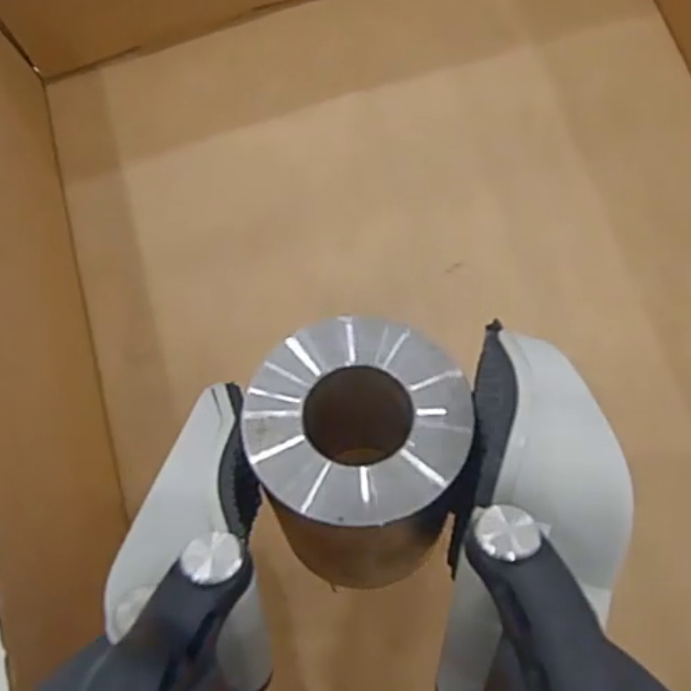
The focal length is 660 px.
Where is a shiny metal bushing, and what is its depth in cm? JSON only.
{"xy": [365, 488], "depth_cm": 10.4}
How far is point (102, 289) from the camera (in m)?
0.20
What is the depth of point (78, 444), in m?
0.16
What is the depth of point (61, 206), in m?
0.20
